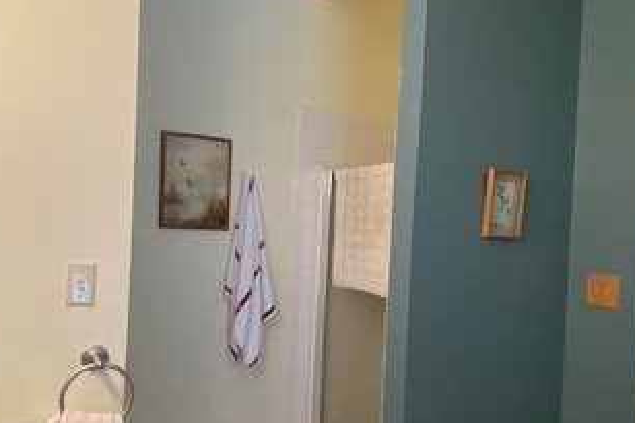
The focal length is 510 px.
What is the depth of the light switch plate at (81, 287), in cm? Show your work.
Endpoints: (82, 262), (79, 307)
True size ≈ 11.6 cm
Size in pixels = √((82 - 79)² + (307 - 262)²) = 45 px
Depth = focal length · true size / size in pixels = 510 · 11.6 / 45 = 131.5 cm
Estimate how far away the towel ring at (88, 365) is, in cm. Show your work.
Endpoints: (58, 390), (134, 390)
True size ≈ 19.6 cm
Size in pixels = 134 - 58 = 76 px
Depth = focal length · true size / size in pixels = 510 · 19.6 / 76 = 131.5 cm
